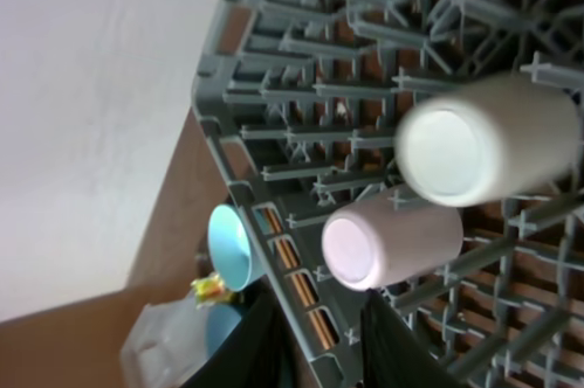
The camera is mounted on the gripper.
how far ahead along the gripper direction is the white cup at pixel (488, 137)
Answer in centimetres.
Looks like 10 centimetres.
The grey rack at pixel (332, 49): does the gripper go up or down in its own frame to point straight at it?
For pointing at the grey rack at pixel (332, 49), the required vertical shift in gripper coordinates is up.
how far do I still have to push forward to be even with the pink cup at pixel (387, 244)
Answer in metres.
About 0.13 metres, forward only.
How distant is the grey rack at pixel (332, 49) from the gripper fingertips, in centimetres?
The grey rack at pixel (332, 49) is 28 centimetres away.
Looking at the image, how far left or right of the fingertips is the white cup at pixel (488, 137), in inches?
It comes to 3 inches to the right.
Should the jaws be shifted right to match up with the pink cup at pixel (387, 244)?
yes
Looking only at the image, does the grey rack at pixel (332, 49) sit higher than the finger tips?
Yes.
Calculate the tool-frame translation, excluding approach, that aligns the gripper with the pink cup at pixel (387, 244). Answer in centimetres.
The alignment correction needed for the pink cup at pixel (387, 244) in the tool frame is 5 centimetres to the right and 6 centimetres down.
